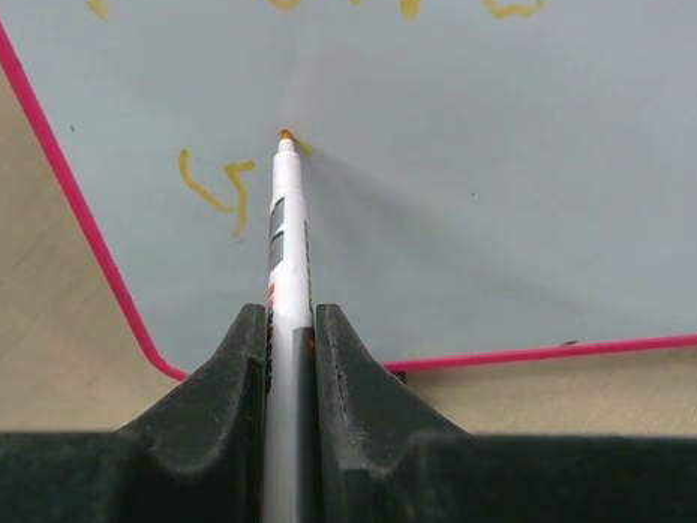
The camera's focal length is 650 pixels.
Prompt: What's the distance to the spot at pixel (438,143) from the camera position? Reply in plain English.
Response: 209 millimeters or so.

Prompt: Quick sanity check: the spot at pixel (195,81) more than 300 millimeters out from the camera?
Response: No

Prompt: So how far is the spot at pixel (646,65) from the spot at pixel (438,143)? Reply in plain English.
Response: 63 millimeters

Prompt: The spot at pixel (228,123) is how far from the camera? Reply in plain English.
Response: About 203 millimeters.

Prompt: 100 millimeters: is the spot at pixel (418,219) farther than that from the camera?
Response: Yes

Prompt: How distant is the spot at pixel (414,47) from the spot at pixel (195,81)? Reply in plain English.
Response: I'd say 66 millimeters.

